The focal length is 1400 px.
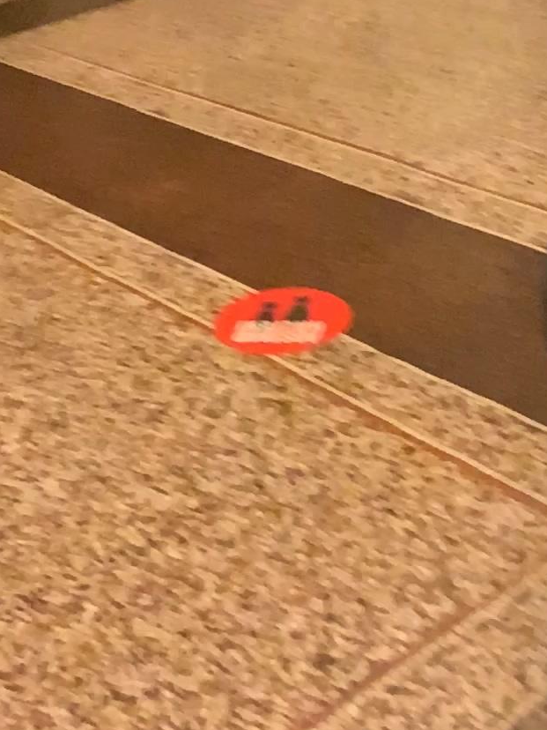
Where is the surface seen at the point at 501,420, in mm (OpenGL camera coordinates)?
(416, -101, -2589)

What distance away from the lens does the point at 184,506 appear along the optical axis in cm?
247

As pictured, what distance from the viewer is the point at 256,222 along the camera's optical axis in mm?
3478

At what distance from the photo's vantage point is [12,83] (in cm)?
473

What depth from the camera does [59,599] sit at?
228cm

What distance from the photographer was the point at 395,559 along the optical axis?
2282 millimetres

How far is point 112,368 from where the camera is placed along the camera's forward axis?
115 inches

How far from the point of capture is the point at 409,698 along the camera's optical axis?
2.01 metres

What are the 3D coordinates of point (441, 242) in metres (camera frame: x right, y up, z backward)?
(0.39, 0.28, -3.26)

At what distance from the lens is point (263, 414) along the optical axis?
2.71 m

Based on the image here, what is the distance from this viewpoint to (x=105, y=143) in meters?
4.12
